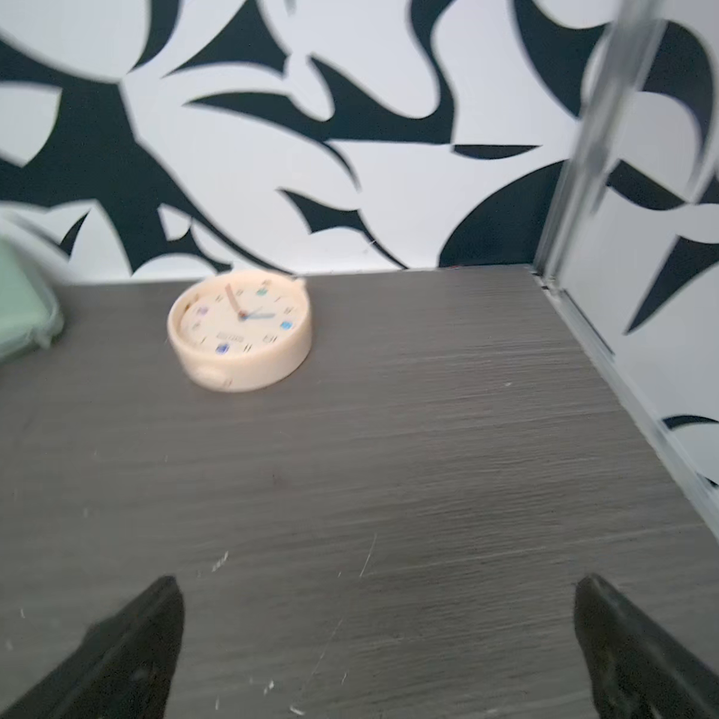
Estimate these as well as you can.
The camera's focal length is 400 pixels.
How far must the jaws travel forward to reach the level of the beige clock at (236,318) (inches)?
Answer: 10.3
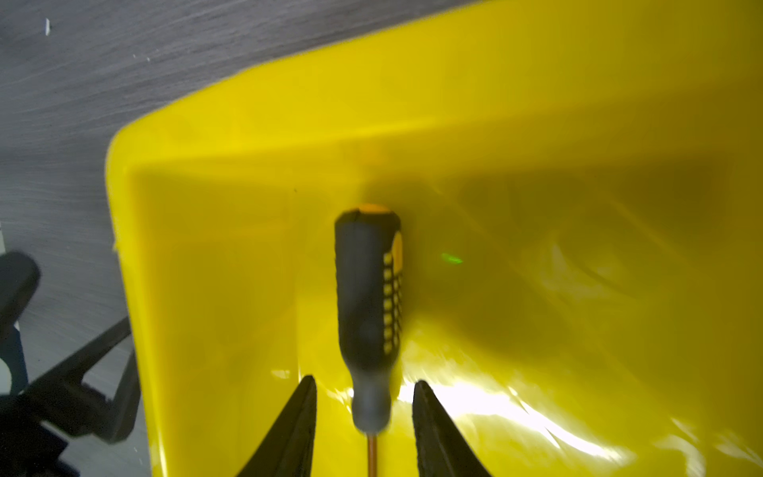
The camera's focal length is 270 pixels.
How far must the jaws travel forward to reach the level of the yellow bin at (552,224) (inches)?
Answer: 1.1
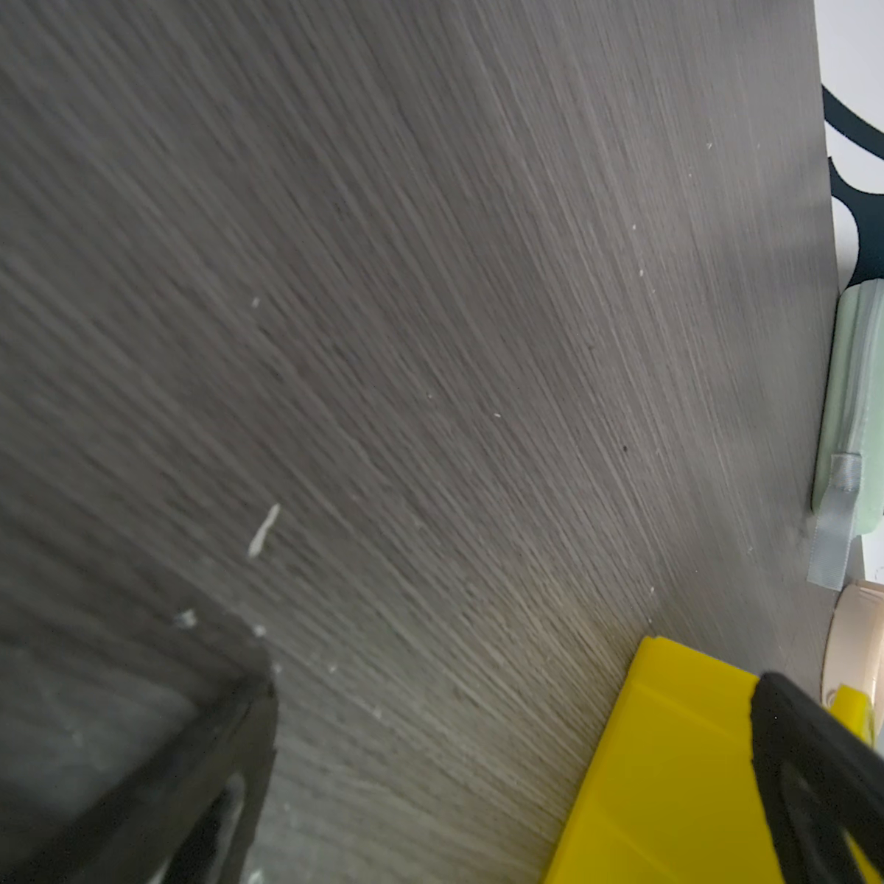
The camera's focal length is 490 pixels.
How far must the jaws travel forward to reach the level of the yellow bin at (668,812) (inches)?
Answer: 1.2
